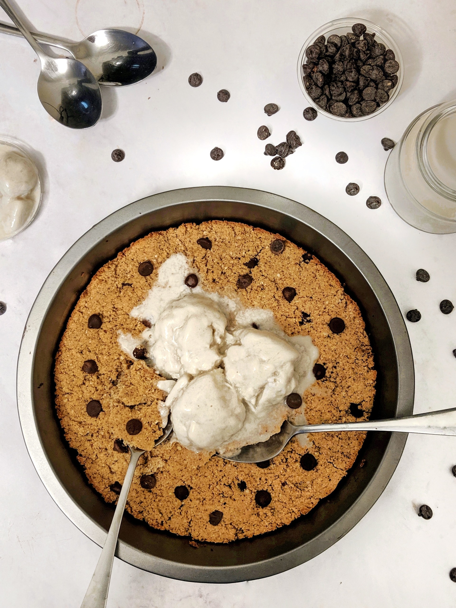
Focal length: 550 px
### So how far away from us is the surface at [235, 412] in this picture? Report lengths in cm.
around 32.0 cm

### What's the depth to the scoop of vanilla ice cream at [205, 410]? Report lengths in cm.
around 31.1 cm

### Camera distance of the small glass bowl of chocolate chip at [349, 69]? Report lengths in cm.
around 35.2 cm

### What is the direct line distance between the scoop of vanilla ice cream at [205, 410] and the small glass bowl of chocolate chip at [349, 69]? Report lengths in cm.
around 23.4 cm

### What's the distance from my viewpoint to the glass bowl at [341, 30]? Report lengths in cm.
around 36.0 cm

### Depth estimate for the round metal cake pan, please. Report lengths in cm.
around 34.3 cm

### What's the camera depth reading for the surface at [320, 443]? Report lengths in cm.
around 34.6 cm

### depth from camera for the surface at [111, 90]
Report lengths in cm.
around 37.1 cm

